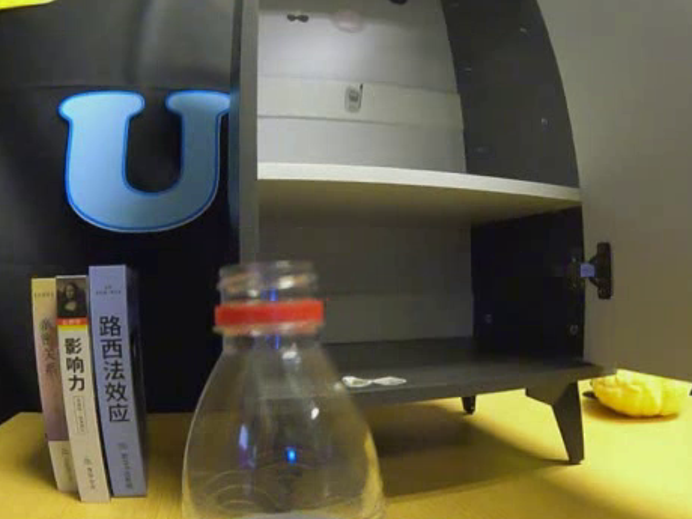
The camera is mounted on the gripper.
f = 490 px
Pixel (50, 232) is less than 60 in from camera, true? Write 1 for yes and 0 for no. 1
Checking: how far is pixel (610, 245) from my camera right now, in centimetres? Pixel (610, 245) sits about 43.9 cm away.
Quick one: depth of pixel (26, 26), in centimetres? Estimated at 71.0 cm.
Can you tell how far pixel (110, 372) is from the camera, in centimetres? Roughly 40.7 cm.
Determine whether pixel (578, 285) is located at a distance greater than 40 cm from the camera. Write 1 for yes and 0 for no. 1
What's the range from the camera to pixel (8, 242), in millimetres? 684 mm from the camera.
